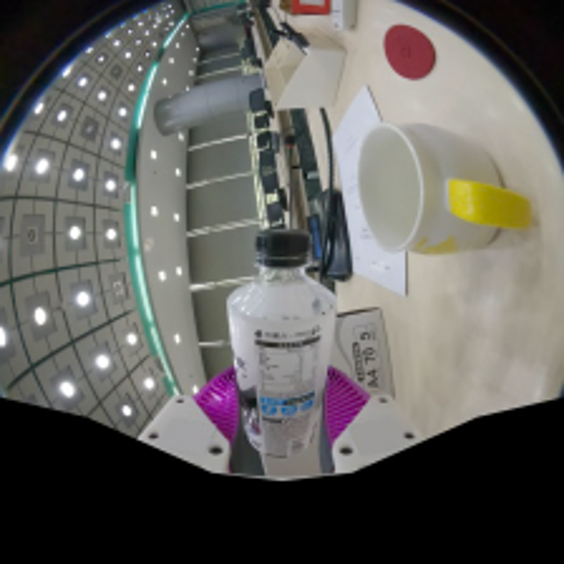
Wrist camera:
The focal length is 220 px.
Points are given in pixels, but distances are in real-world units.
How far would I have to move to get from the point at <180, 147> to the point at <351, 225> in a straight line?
610.3 centimetres
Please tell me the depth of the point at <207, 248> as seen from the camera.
507.6 centimetres
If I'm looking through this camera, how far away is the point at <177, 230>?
448.1 centimetres
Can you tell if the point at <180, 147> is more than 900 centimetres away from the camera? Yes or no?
No
